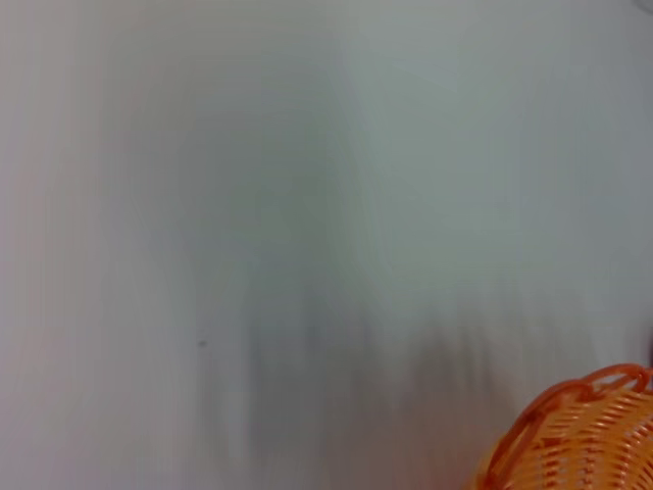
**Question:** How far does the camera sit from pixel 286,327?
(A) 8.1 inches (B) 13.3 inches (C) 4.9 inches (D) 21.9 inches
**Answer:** (A) 8.1 inches

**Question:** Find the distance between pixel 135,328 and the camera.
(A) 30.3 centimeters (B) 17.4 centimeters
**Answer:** (B) 17.4 centimeters

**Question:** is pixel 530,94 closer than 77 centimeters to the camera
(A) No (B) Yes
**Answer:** (B) Yes

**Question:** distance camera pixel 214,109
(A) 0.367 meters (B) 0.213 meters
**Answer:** (B) 0.213 meters

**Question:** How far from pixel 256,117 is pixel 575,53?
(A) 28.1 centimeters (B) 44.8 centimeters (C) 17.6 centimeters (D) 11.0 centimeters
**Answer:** (A) 28.1 centimeters

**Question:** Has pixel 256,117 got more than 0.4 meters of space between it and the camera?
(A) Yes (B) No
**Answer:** (B) No

